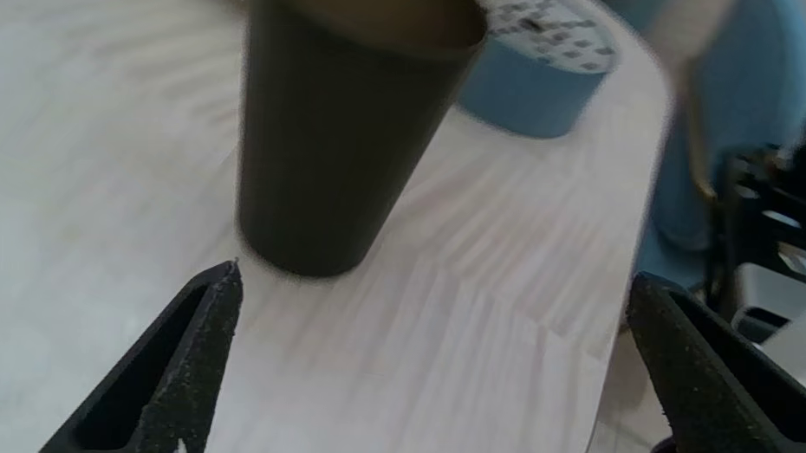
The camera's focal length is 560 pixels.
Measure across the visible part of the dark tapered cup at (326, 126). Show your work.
Physical span ≈ 7.1 cm
Edge pixels: (243, 122), (433, 133)
Span in the image = √((433 − 243)² + (133 − 122)²) = 190 px
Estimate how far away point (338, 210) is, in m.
0.22
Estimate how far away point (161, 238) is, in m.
0.25
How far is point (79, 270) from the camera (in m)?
0.23
